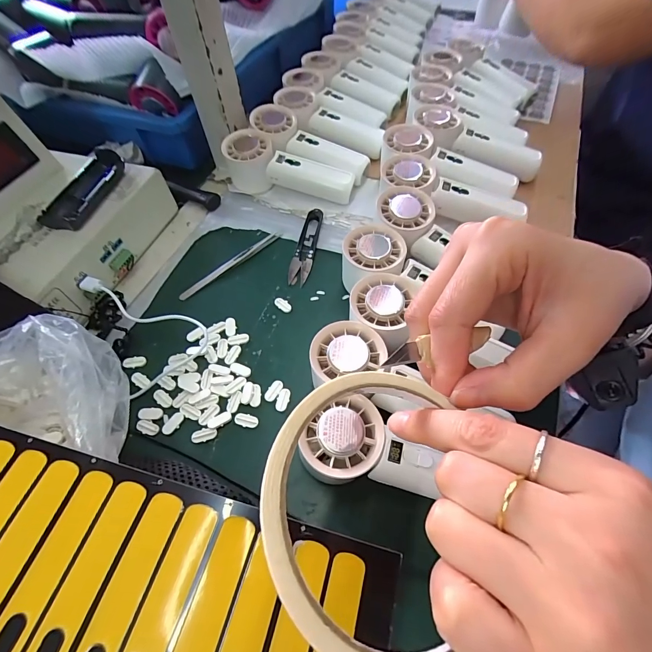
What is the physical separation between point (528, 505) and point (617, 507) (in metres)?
0.022

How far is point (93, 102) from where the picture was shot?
17.75 inches

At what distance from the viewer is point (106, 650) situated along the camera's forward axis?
152 mm

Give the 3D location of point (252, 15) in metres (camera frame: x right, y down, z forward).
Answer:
(-0.110, -0.464, 0.534)

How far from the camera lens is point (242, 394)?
0.307 m

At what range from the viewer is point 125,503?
18.2cm

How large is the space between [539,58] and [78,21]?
706mm

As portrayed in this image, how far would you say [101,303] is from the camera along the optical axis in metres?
0.360

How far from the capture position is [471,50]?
1.803 ft

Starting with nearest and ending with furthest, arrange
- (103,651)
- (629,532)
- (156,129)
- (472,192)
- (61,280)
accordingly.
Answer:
1. (629,532)
2. (103,651)
3. (61,280)
4. (472,192)
5. (156,129)

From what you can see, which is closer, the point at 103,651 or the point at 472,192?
the point at 103,651

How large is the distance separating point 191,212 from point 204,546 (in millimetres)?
375

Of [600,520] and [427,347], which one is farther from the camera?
[427,347]

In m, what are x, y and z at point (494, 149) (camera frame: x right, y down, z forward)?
(0.202, -0.212, 0.428)

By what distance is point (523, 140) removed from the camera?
439 mm

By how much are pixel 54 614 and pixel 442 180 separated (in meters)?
0.438

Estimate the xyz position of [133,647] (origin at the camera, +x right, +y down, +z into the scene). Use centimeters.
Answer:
(-8.2, 13.8, 15.3)

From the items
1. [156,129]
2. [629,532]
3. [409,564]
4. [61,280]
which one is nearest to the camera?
[629,532]

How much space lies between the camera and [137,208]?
386 millimetres

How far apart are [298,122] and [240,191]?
0.116 metres

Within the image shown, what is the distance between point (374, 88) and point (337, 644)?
23.83 inches

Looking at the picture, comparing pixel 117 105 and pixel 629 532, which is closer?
pixel 629 532

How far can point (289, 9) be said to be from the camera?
0.570m
